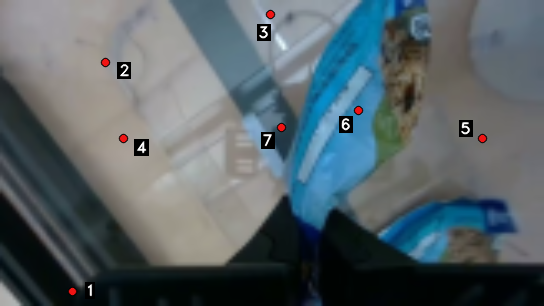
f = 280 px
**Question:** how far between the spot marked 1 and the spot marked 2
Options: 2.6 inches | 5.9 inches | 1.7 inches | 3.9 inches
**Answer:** 5.9 inches

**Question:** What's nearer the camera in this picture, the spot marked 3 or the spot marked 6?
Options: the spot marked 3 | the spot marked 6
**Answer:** the spot marked 6

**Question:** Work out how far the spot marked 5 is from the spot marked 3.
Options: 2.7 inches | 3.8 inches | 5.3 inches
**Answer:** 5.3 inches

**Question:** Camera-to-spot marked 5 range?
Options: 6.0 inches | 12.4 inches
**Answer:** 6.0 inches

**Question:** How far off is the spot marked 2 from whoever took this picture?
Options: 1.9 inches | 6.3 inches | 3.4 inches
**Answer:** 6.3 inches

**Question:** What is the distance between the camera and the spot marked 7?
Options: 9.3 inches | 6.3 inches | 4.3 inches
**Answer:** 6.3 inches

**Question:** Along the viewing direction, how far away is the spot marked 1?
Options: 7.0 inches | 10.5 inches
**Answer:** 7.0 inches

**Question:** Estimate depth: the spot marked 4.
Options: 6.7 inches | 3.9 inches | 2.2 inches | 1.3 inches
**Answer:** 6.7 inches

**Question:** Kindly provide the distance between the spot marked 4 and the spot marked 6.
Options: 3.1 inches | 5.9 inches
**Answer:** 5.9 inches

